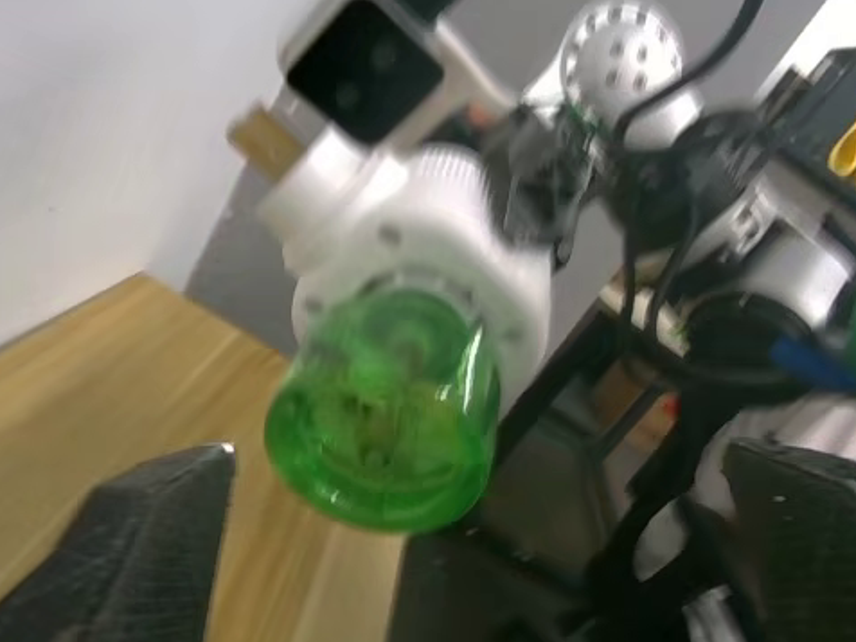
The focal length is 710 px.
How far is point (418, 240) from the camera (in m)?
0.180
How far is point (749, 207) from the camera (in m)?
0.311
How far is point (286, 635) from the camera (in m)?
0.389
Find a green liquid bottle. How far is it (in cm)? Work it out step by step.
Position in the image: (383, 410)
Endpoints: (341, 519), (448, 305)
Span in pixels = sqrt((448 - 341)^2 + (519 - 305)^2) = 239 px
True span ≈ 5.8 cm
Depth = focal length * true span / span in pixels = 710 * 5.8 / 239 = 17.2 cm
